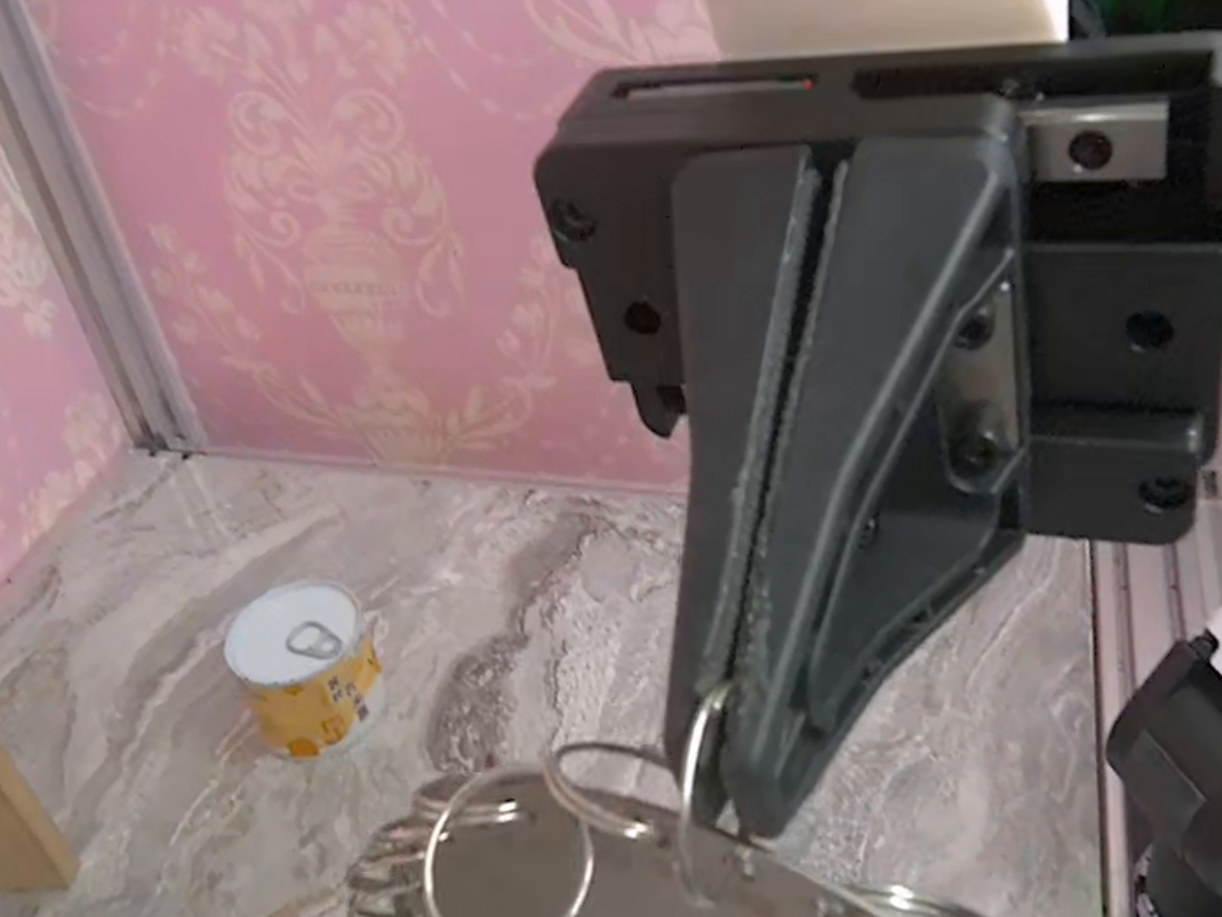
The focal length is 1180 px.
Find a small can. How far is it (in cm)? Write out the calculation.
Location: (300, 649)
Edges: (269, 593), (346, 736)
Apparent size = sqrt((346 - 269)**2 + (736 - 593)**2) = 162 px
True size ~ 8.9 cm
Depth = focal length * true size / apparent size = 1180 * 8.9 / 162 = 64.8 cm
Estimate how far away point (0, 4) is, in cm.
75.5
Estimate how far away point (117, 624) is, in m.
0.77
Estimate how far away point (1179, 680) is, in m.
0.48
